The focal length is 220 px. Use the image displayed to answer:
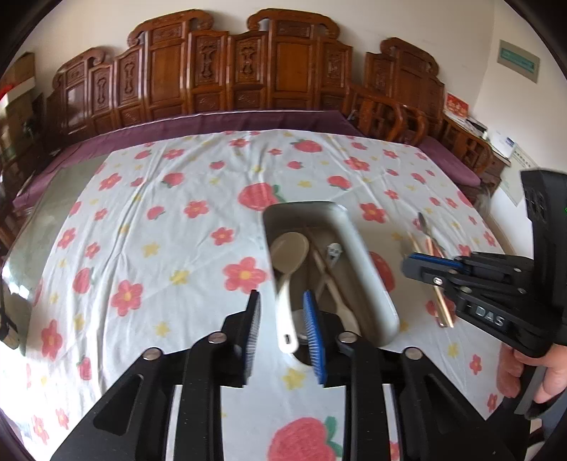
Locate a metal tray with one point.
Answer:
(368, 270)

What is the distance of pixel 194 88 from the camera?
3.090 feet

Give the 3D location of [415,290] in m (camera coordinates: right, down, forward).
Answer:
(0.202, 0.089, 0.282)

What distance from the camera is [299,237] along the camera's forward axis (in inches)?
11.53

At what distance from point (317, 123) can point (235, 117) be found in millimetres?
400

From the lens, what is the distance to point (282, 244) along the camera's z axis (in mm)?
284

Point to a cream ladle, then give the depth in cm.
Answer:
(288, 248), 28.4 cm

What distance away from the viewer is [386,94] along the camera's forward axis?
1096 millimetres

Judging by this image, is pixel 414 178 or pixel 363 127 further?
pixel 363 127

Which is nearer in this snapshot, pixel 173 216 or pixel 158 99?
pixel 173 216

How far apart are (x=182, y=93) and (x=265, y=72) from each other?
0.470m

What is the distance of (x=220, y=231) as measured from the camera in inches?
12.84

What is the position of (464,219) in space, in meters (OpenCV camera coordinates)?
(0.473, -0.035, 0.426)

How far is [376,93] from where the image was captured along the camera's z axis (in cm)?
89.1

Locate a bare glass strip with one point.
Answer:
[41, 227]

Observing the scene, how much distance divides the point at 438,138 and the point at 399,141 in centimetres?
90.5

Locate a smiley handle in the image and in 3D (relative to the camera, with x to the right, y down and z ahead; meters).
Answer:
(334, 250), at (0.074, 0.029, 0.309)

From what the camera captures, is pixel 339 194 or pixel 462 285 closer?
pixel 462 285

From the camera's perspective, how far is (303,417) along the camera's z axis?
166mm

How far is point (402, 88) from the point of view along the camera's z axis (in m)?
1.067

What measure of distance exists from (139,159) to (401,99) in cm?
149.8
